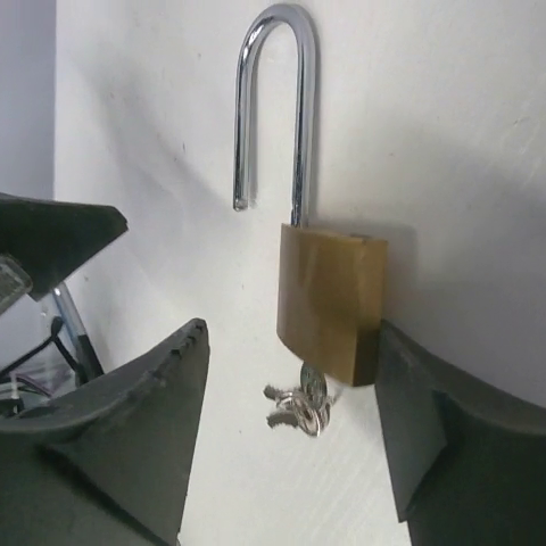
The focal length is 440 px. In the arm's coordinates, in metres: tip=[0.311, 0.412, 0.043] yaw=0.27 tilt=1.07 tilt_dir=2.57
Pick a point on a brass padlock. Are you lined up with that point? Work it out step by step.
Brass padlock: at (332, 273)
Spot straight below the gripper: (305, 325)
Error right in the image ≈ 0.014 m
Error up in the image ≈ 0.020 m
Image right, in the arm's axes = (cos(yaw), sin(yaw)) = (cos(0.27), sin(0.27)) = (0.964, 0.267)
Image up, in the arm's axes = (-sin(yaw), cos(yaw)) = (-0.267, 0.964)
Move = error right × image right + error up × image up = 0.014 × (0.964, 0.267) + 0.020 × (-0.267, 0.964) = (0.008, 0.023) m
Target = tip + move = (0.311, 0.412) + (0.008, 0.023) = (0.319, 0.435) m
Length of the move = √(0.008² + 0.023²) = 0.024 m
Lined up (within 0.02 m)? 0.024 ≥ 0.02, so no
